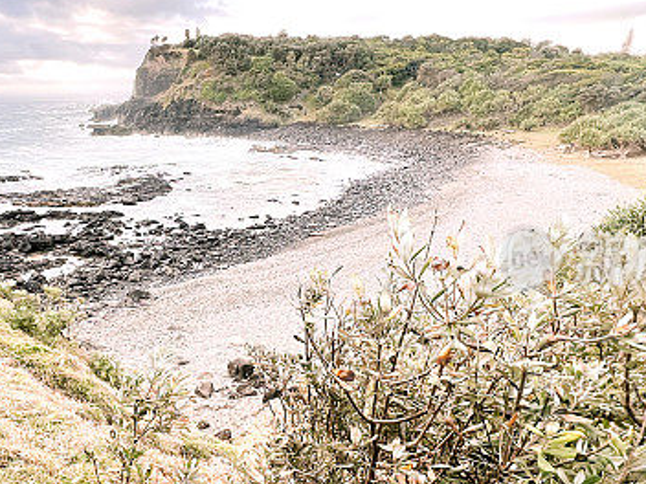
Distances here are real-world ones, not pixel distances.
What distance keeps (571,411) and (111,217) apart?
109ft

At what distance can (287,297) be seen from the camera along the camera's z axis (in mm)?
20052

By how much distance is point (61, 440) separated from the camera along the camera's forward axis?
23.1 ft

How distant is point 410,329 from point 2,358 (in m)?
10.4

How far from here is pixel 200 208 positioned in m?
35.9

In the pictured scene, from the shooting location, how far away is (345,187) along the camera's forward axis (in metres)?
43.4

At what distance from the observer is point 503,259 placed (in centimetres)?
429

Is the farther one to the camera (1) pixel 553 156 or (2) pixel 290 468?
(1) pixel 553 156

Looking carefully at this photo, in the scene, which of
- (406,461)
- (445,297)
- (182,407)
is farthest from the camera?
(182,407)

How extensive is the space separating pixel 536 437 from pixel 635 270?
1.26 meters

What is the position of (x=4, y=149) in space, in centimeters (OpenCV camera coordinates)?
(-4539, -1325, 6636)

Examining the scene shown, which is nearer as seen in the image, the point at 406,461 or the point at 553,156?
the point at 406,461

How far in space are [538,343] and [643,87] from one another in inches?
3330

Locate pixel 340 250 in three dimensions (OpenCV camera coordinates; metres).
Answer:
(0.27, 0.47, 26.48)

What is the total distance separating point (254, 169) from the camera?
52.8 metres

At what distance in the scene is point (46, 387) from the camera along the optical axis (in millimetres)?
9530

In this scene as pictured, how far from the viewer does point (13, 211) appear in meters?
32.1

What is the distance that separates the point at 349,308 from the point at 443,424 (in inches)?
30.6

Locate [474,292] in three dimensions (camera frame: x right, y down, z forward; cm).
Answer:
(65, 25, 285)

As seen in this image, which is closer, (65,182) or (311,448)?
(311,448)

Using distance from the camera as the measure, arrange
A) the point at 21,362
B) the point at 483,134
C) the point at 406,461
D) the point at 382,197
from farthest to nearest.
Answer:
the point at 483,134 > the point at 382,197 > the point at 21,362 > the point at 406,461

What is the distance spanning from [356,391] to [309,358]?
0.44 m

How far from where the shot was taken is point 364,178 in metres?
46.9
